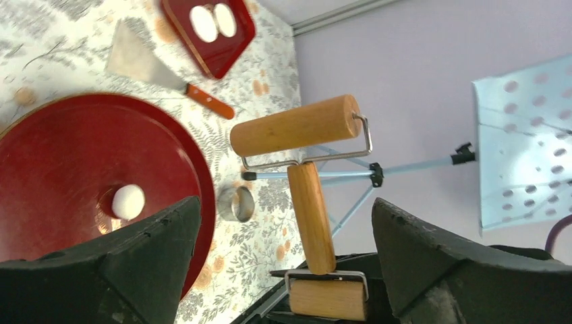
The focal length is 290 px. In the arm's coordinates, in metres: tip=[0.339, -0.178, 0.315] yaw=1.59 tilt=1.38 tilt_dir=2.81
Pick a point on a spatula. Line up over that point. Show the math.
Spatula: pixel (133, 62)
Going straight down, the gripper lands at: (27, 225)
Gap right in the picture ≈ 0.071 m
Gap up in the picture ≈ 0.236 m
Picture right, in the arm's axes = (cos(yaw), sin(yaw)) = (cos(1.59), sin(1.59)) = (-0.019, 1.000)
Picture up, in the arm's axes = (-sin(yaw), cos(yaw)) = (-1.000, -0.019)
Move = gap right · picture right + gap up · picture up = 0.071 · (-0.019, 1.000) + 0.236 · (-1.000, -0.019) = (-0.237, 0.067) m
Target = tip + move = (0.339, -0.178) + (-0.237, 0.067) = (0.102, -0.111) m
Distance to move = √((-0.237)² + 0.067²) = 0.246 m
Lined up before the move (within 0.02 m)? 0.246 ≥ 0.02, so no
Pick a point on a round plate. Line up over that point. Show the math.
Round plate: pixel (96, 143)
Going straight down, the gripper lands at: (27, 225)
Gap right in the picture ≈ 0.044 m
Gap up in the picture ≈ 0.102 m
Picture right, in the arm's axes = (cos(yaw), sin(yaw)) = (cos(1.59), sin(1.59)) = (-0.019, 1.000)
Picture up, in the arm's axes = (-sin(yaw), cos(yaw)) = (-1.000, -0.019)
Move = gap right · picture right + gap up · picture up = 0.044 · (-0.019, 1.000) + 0.102 · (-1.000, -0.019) = (-0.103, 0.042) m
Target = tip + move = (0.339, -0.178) + (-0.103, 0.042) = (0.236, -0.136) m
Distance to move = √((-0.103)² + 0.042²) = 0.111 m
Lined up before the move (within 0.02 m)? 0.111 ≥ 0.02, so no
